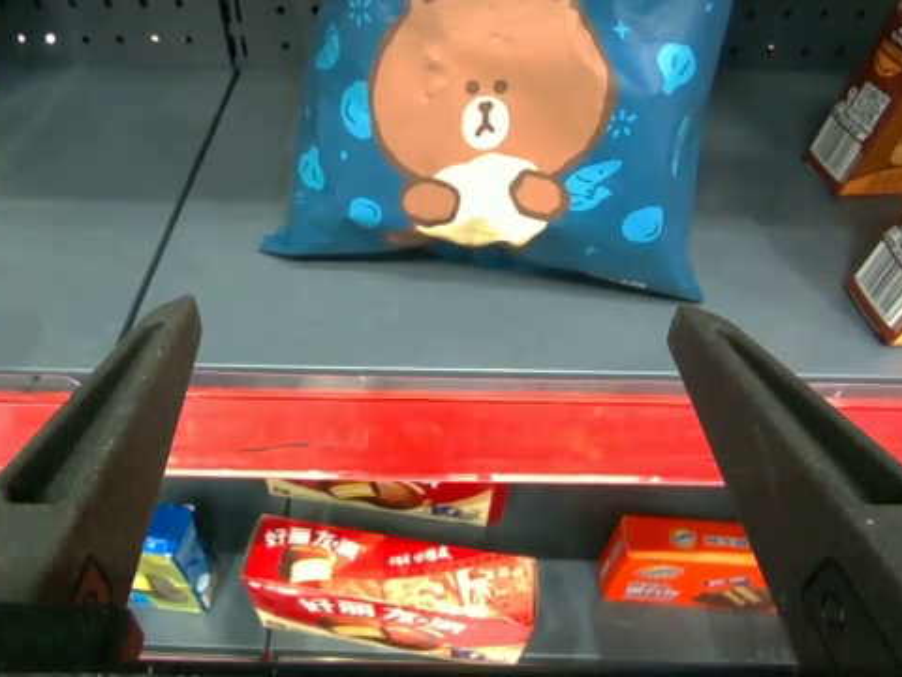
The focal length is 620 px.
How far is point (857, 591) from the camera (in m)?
0.072
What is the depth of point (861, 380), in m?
0.273
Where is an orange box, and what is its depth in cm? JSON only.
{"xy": [681, 561], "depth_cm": 58.1}
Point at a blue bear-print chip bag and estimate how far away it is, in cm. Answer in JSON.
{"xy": [493, 132], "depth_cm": 23.6}
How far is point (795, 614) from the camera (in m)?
0.085
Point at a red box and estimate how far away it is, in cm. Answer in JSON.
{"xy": [389, 574], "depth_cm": 53.1}
